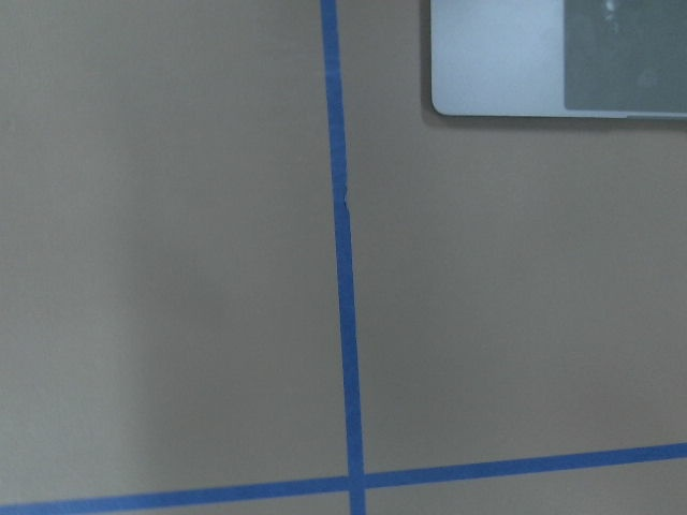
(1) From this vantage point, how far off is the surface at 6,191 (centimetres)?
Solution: Approximately 28.9 centimetres.
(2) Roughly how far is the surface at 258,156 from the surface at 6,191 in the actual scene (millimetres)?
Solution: roughly 147 millimetres
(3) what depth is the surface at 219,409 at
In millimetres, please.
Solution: It's about 302 millimetres away.
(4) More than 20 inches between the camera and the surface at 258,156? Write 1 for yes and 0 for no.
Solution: 0
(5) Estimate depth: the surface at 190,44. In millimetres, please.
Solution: Somewhere near 292 millimetres.
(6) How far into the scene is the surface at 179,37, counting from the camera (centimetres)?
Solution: 29.1 centimetres.
